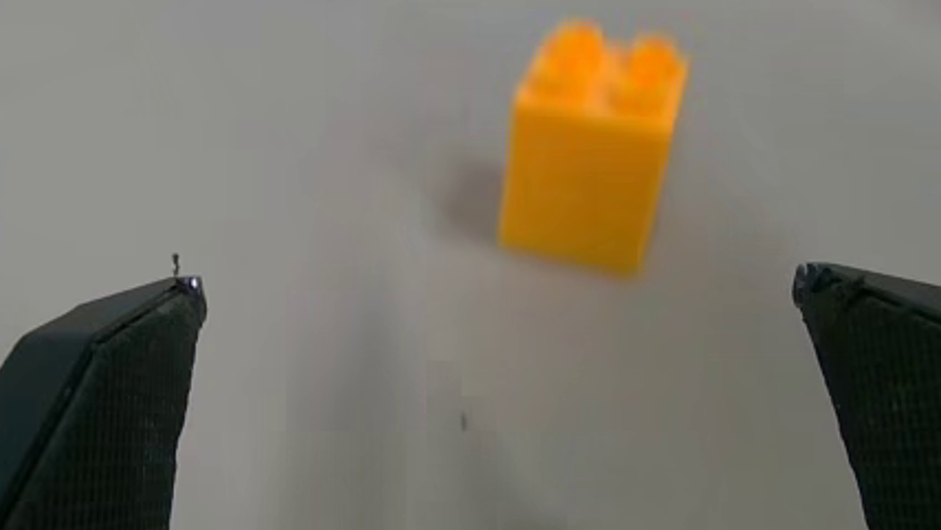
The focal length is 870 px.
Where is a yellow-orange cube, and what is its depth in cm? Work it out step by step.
Location: (594, 102)
Opposite edges: (561, 257), (610, 45)
Span in pixels = sqrt((610 - 561)^2 + (257 - 45)^2) = 218 px
True span: about 4.8 cm
Distance from the camera = focal length * true span / span in pixels = 870 * 4.8 / 218 = 19.2 cm
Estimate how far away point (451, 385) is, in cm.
17.3
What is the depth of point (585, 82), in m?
0.181
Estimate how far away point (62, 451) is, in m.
0.064
